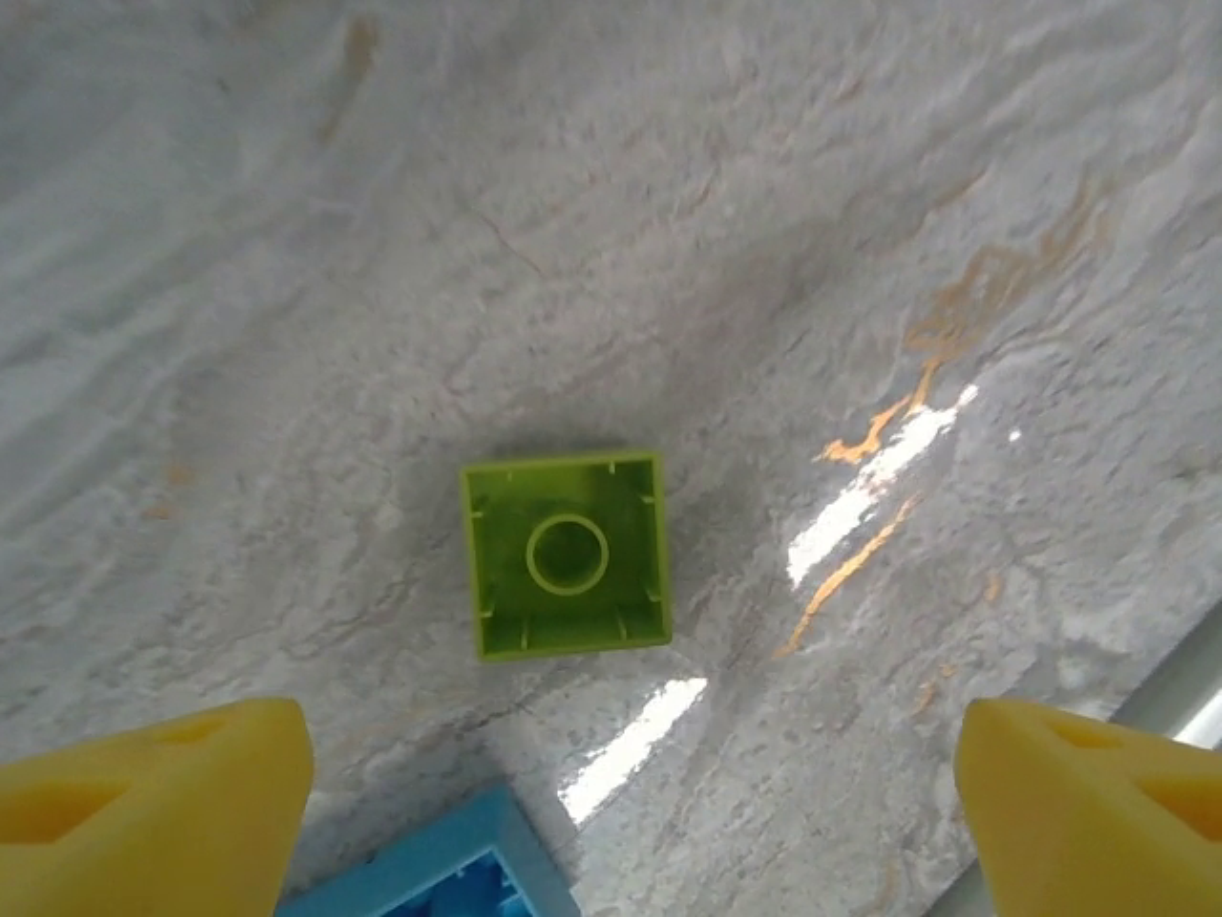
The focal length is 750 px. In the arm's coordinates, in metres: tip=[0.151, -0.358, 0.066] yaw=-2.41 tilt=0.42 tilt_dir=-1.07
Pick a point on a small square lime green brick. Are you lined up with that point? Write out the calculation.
Small square lime green brick: at (566, 530)
Where the gripper would land: (613, 670)
Error right in the image ≈ -0.008 m
Error up in the image ≈ 0.022 m
Image right, in the arm's axes = (cos(yaw), sin(yaw)) = (cos(-2.41), sin(-2.41)) = (-0.744, -0.668)
Image up, in the arm's axes = (-sin(yaw), cos(yaw)) = (0.668, -0.744)
Move = error right × image right + error up × image up = -0.008 × (-0.744, -0.668) + 0.022 × (0.668, -0.744) = (0.021, -0.011) m
Target = tip + move = (0.151, -0.358) + (0.021, -0.011) = (0.172, -0.369) m
Length of the move = √(0.021² + (-0.011)²) = 0.024 m
Lined up (within 0.02 m)? 0.024 ≥ 0.02, so no
